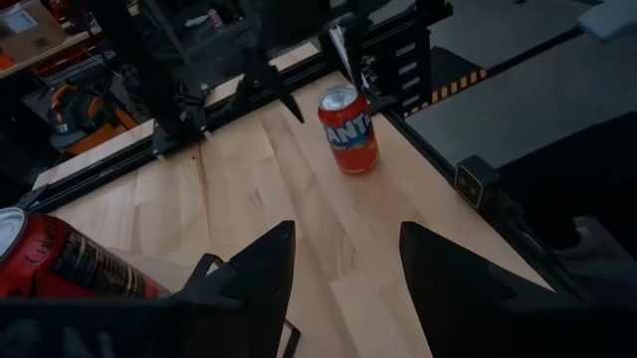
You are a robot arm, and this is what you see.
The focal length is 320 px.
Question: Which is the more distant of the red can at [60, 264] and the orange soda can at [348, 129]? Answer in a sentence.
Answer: Of the red can at [60, 264] and the orange soda can at [348, 129], the one farther from the camera is the orange soda can.

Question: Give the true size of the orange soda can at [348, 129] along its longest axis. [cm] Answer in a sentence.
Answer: The real-world length of the orange soda can at [348, 129] comes to approximately 12.4 centimetres.

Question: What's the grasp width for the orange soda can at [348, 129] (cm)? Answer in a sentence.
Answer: The orange soda can at [348, 129] is approximately 6.3 centimetres in width.

